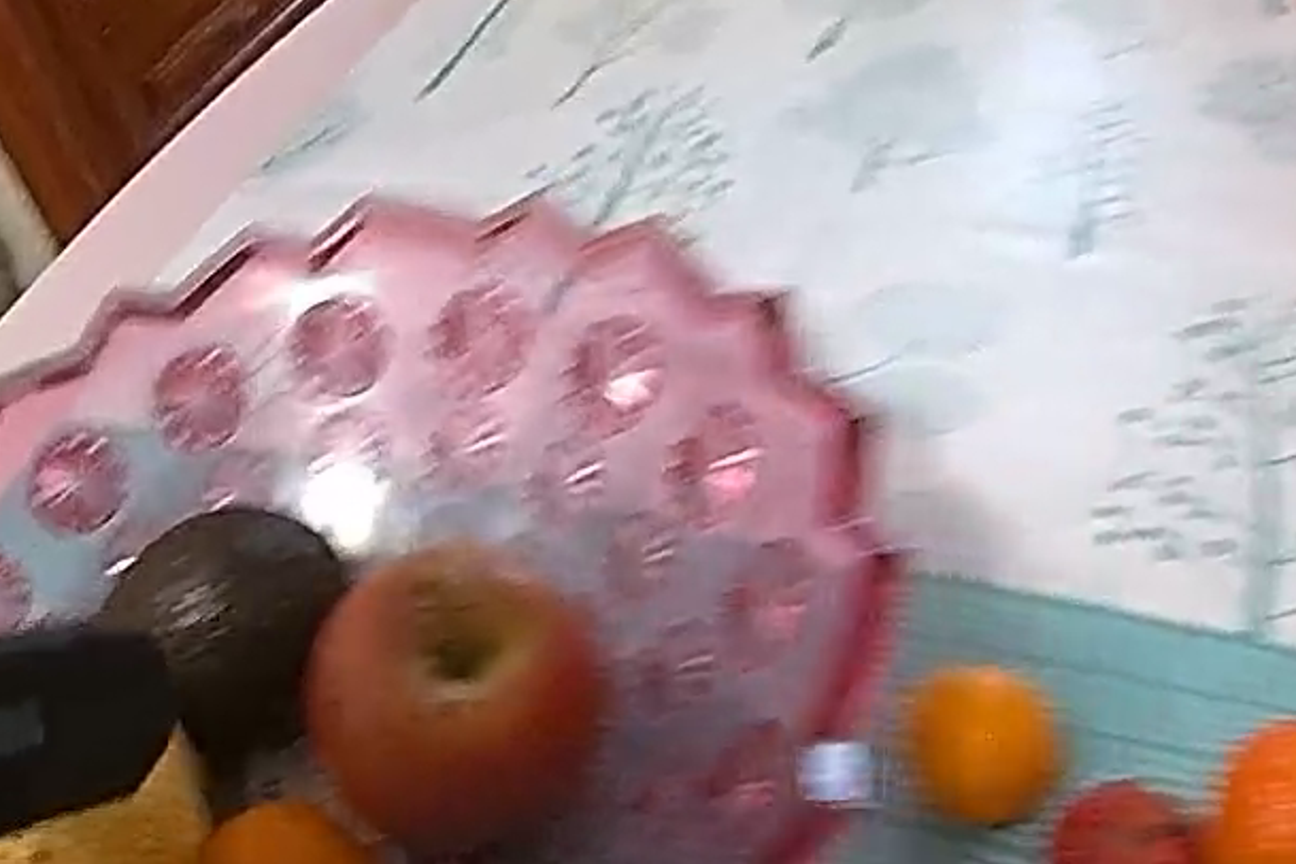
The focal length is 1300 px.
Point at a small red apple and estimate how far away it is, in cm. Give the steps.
Pixel: (458, 692)
Endpoints: (313, 750), (594, 643)
Size in the image = √((594 - 313)² + (750 - 643)²) = 301 px
True size ≈ 6.3 cm
Distance = focal length · true size / size in the image = 1300 · 6.3 / 301 = 27.2 cm
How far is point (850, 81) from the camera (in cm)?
47.1
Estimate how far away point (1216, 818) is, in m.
0.245
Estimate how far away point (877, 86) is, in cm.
46.8
